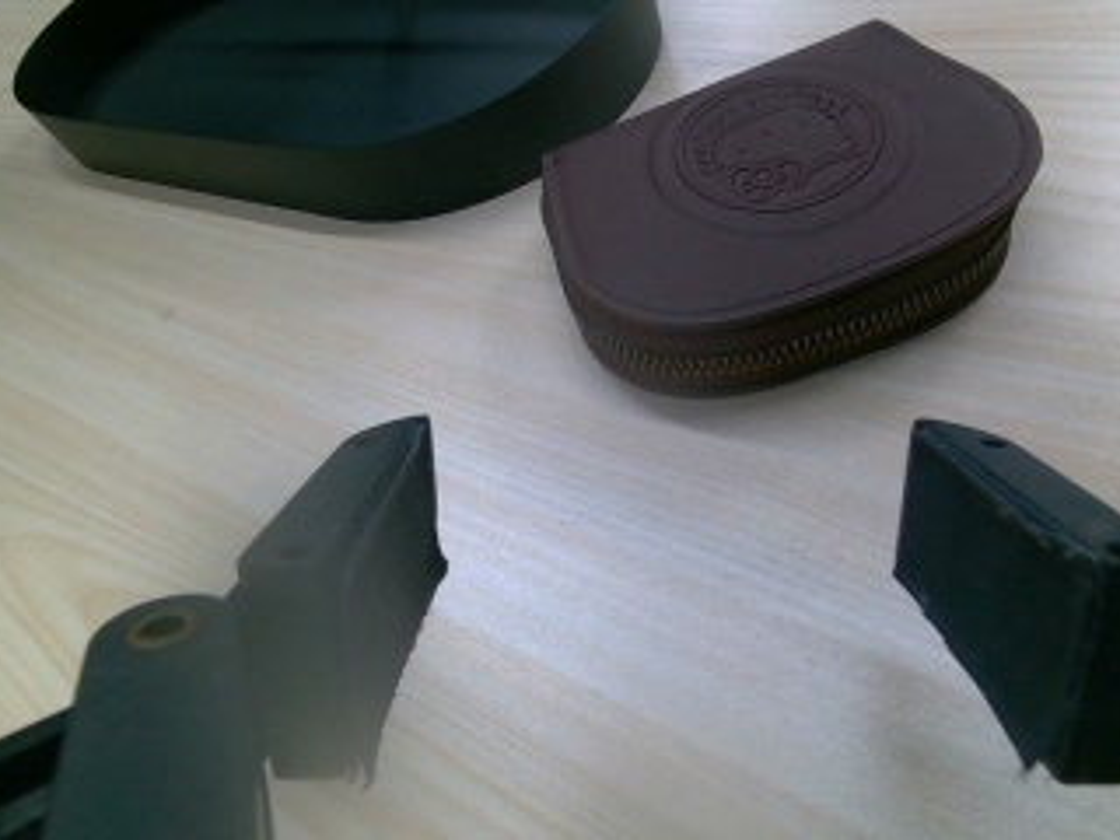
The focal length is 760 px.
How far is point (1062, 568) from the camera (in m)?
0.069
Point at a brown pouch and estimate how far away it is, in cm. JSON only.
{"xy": [778, 218], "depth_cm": 16.4}
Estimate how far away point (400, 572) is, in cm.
8.4
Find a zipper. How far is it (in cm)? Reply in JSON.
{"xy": [729, 372], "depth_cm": 16.3}
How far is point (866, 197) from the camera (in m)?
0.162
